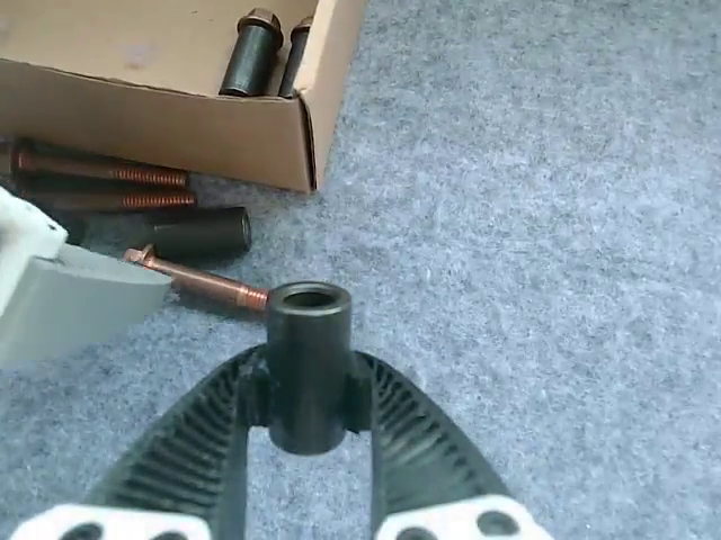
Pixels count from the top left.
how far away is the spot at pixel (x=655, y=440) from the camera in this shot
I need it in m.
I'd say 0.188 m.
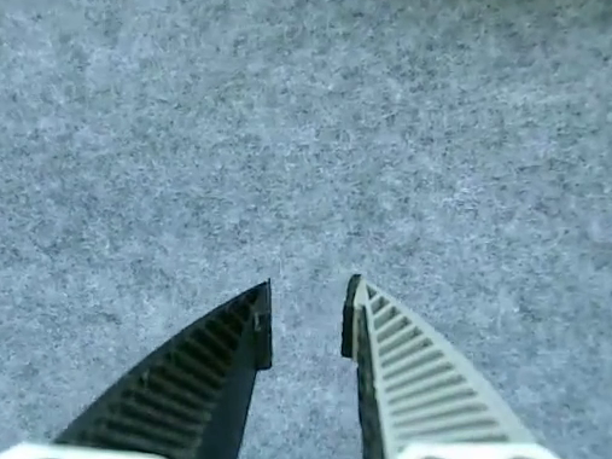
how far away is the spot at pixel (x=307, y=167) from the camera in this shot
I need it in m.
I'd say 0.169 m.
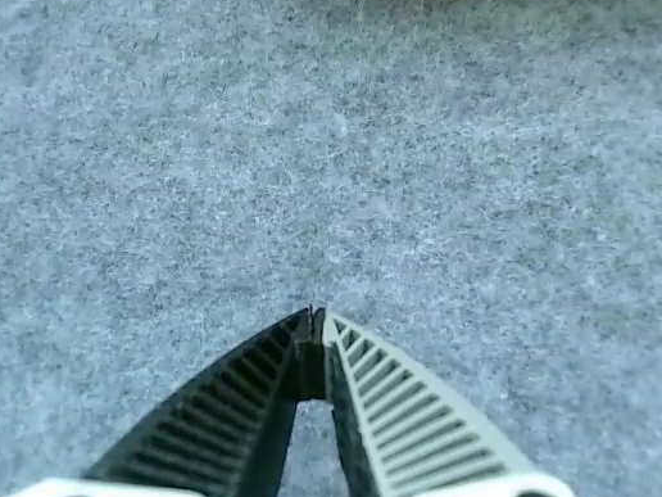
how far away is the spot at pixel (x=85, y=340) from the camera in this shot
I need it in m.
I'd say 0.149 m.
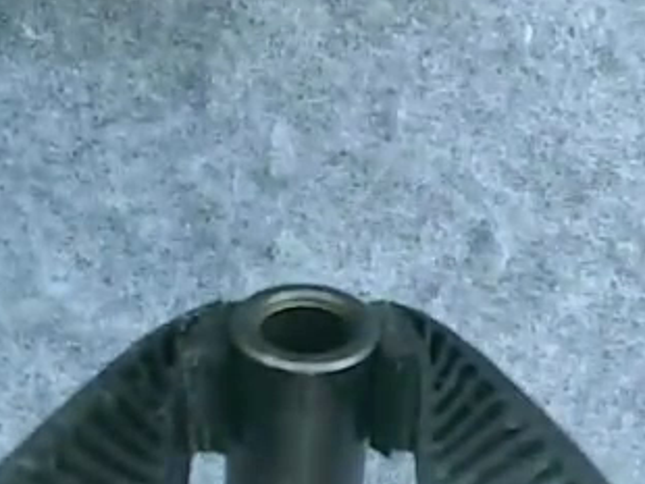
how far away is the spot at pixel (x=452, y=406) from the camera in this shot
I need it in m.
I'd say 0.106 m.
